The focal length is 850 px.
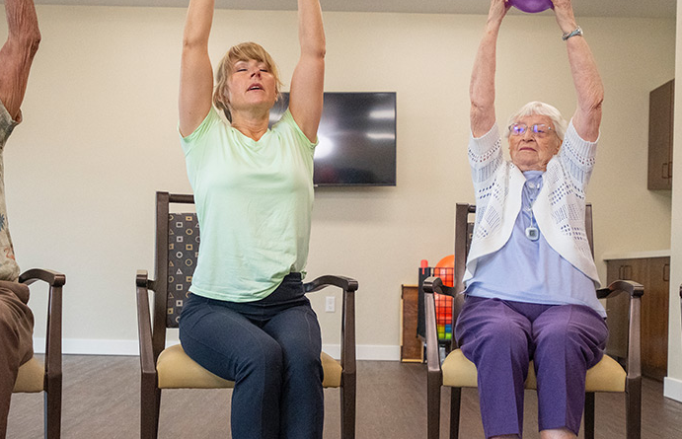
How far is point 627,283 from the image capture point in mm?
2282

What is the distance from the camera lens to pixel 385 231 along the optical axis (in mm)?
6506

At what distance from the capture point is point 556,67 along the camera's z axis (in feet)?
21.7

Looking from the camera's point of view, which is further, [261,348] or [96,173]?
[96,173]

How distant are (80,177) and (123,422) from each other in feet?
11.1

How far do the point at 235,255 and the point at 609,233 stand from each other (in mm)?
5077

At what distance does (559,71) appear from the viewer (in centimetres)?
660

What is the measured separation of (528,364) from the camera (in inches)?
81.7

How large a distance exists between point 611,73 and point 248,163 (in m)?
5.19

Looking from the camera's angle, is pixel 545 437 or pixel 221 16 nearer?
pixel 545 437

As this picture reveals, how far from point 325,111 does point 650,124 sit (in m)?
2.44

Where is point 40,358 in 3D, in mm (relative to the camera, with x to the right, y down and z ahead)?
(-1951, 907, 5478)

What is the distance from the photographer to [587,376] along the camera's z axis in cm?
210

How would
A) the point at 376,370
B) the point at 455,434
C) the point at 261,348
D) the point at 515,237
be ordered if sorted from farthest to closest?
the point at 376,370 → the point at 455,434 → the point at 515,237 → the point at 261,348

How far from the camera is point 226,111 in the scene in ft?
7.15

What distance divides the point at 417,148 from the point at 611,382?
454cm

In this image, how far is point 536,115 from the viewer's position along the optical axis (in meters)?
2.36

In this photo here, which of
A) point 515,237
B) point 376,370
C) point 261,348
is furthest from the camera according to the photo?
point 376,370

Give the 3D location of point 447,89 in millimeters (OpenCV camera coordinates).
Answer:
(813, -988, 6585)

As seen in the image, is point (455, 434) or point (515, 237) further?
point (455, 434)

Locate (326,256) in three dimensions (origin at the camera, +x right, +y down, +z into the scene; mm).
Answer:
(-114, 283, 6505)

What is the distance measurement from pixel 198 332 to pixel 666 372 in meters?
3.77

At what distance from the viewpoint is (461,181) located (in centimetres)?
652
